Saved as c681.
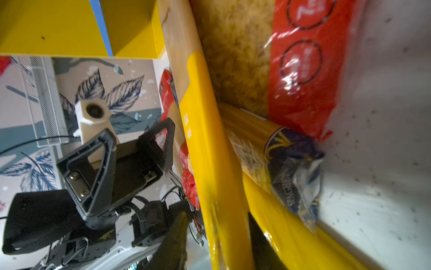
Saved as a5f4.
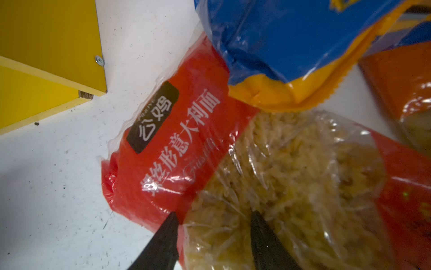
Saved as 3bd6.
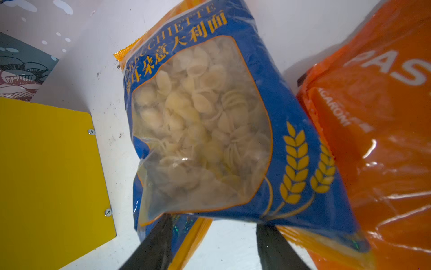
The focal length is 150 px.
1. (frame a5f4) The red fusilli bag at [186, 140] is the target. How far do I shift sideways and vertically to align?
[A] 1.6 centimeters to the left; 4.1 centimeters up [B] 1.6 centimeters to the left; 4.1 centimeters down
A
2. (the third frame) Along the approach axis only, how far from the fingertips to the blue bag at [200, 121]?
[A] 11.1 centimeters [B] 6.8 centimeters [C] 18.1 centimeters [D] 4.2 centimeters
D
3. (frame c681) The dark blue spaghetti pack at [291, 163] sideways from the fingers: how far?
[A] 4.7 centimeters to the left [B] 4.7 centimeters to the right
B
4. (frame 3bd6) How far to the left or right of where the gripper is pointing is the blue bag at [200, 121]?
0.9 centimeters to the left
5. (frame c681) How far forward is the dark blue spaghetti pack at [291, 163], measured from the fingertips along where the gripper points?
1.1 centimeters
